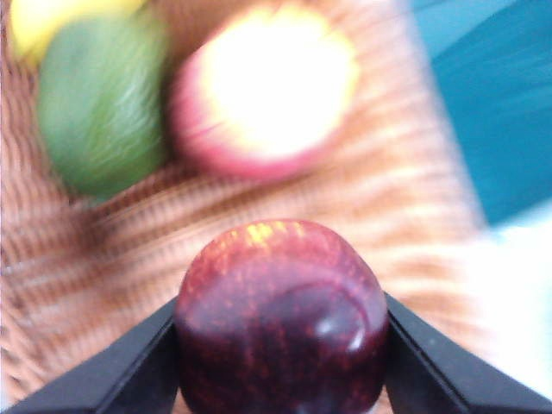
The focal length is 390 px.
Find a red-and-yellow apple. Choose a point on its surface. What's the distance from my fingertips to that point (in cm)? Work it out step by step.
Where the fingertips would meet: at (285, 301), depth ≈ 12.3 cm
Red-and-yellow apple: at (267, 91), depth ≈ 16.6 cm
Forward = object depth − fingertip depth = 16.6 − 12.3 = 4.3 cm
Right of the fingertips ≈ -0.7 cm
Down from the fingertips ≈ -7.9 cm
Total distance = √(forward² + right² + down²) = √(4.3² + (-0.7)² + (-7.9)²) = 9.0 cm
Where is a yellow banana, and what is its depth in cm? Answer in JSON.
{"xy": [51, 21], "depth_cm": 18.1}
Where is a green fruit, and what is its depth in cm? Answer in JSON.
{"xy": [100, 100], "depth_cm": 16.8}
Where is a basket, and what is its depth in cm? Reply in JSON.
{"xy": [285, 212], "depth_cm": 23.2}
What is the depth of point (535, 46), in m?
0.27
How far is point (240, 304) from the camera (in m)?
0.08
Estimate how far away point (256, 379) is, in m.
0.08
